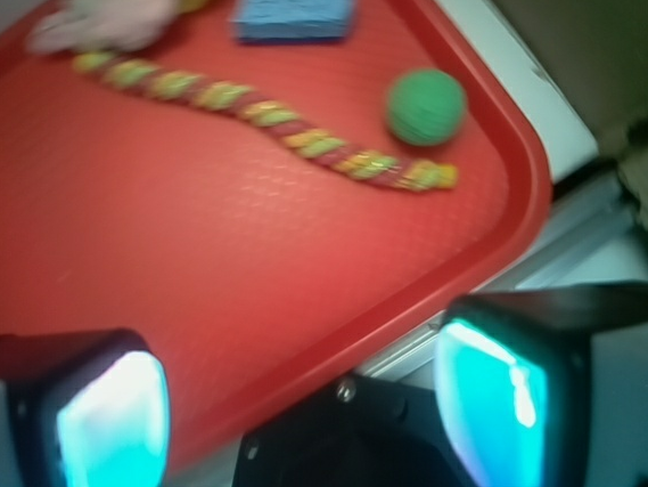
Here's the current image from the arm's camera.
1. If the robot collected items in top-down order as shown in the photo, which of the ball or the sponge would be collected earlier?
the sponge
2. Which side edge, right or left, could the ball reach only after the longer sideways trip?
left
3. After a 180-degree roll of the camera about its lens axis, is the sponge pictured to the right or left of the ball?
right
